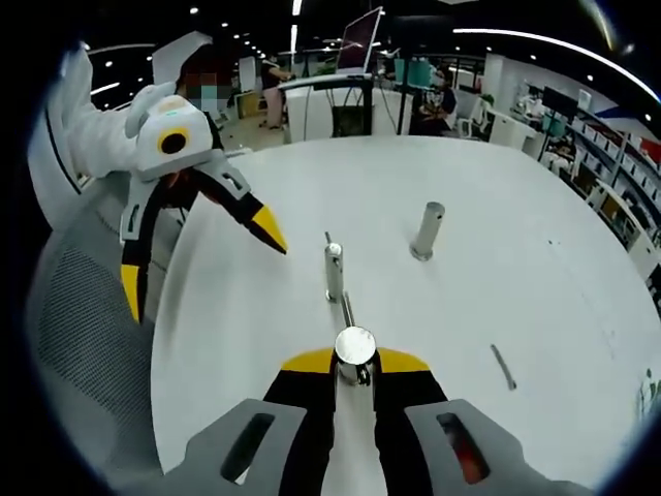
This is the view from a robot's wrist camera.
the spot at (371, 119) camera distance:
74.2 centimeters
measured depth of the loose cotter pin at (503, 366):
14.2 centimeters
sensor-to-spot at (186, 371) distance:
14.0 centimeters
